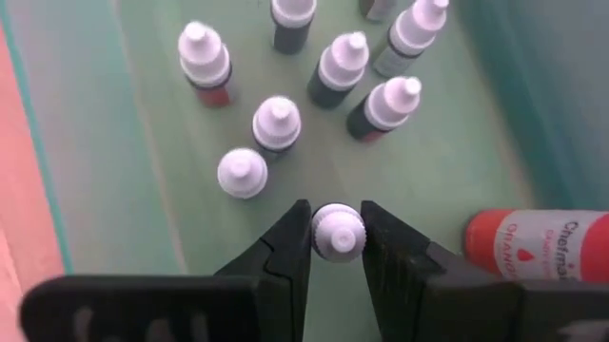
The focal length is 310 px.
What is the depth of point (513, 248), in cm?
12.4
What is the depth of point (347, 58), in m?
0.110
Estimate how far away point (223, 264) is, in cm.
13.0
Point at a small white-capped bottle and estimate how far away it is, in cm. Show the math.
Pixel: (383, 110)
Edges: (370, 92), (402, 124)
Size in the image = sqrt((402 - 370)**2 + (124 - 92)**2) = 45 px
Physical size ~ 1.7 cm
Depth = focal length * physical size / size in the image = 310 * 1.7 / 45 = 11.7 cm
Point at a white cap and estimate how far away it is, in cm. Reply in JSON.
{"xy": [242, 166], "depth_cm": 9.6}
